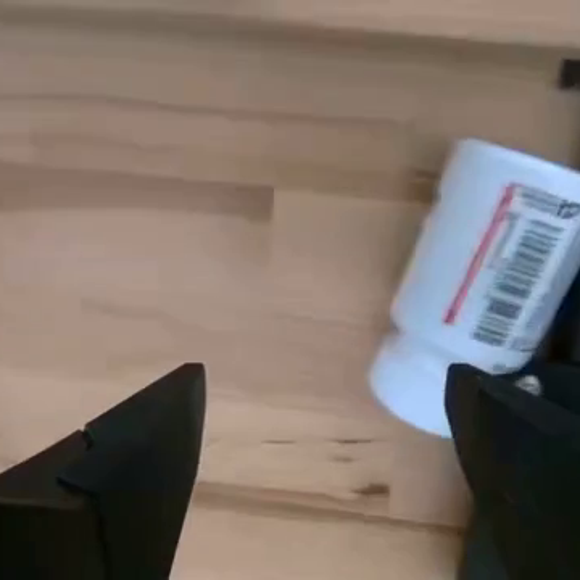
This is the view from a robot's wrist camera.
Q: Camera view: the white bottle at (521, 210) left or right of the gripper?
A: Right
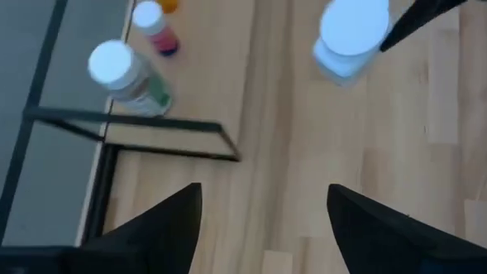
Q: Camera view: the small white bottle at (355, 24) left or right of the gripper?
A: Right
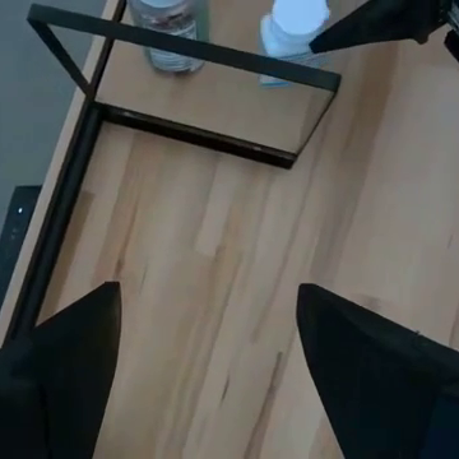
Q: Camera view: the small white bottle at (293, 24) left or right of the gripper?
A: Right
